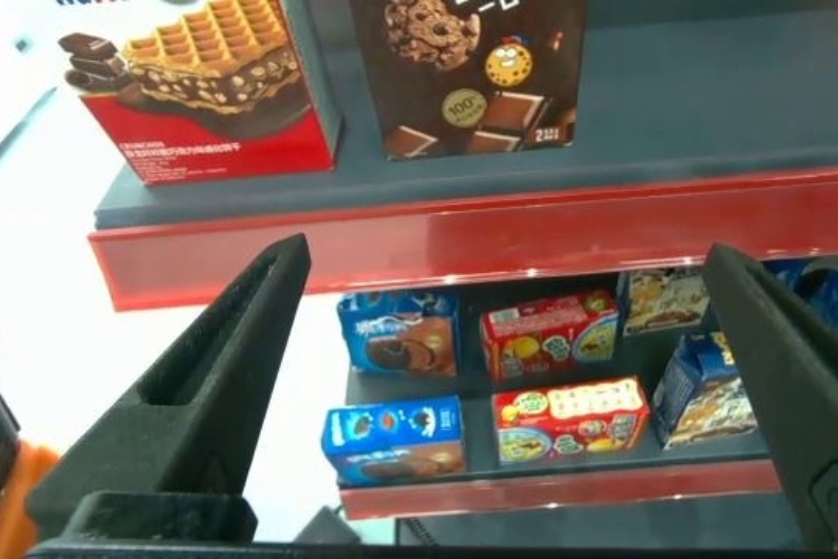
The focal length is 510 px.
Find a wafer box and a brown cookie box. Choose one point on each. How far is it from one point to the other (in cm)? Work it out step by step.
Wafer box: at (202, 78), depth ≈ 18.6 cm
Brown cookie box: at (474, 70), depth ≈ 19.0 cm
Difference across the image ≈ 10.1 cm
Depth difference = 19.0 - 18.6 = 0.4 cm
Distance = √(difference across the image² + depth difference²) = √(10.1² + 0.4²) = 10.1 cm
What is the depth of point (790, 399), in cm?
9.2
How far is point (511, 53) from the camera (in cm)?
18.6
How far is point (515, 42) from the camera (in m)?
0.18
